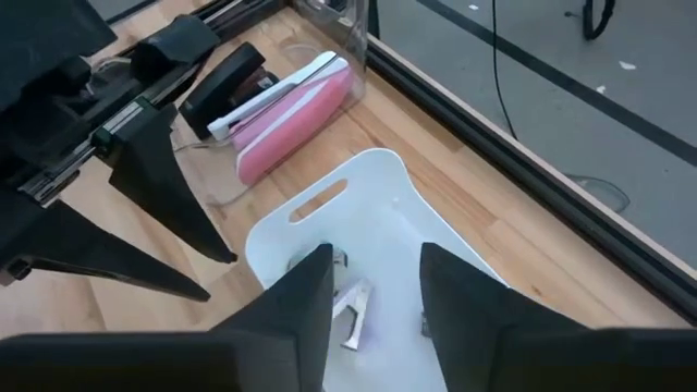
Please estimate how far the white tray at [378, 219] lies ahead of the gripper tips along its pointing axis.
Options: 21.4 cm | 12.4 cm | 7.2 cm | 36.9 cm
21.4 cm
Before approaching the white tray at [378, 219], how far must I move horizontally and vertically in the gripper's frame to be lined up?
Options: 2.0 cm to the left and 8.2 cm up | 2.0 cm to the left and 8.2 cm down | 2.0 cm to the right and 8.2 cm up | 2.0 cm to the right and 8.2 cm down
2.0 cm to the right and 8.2 cm down
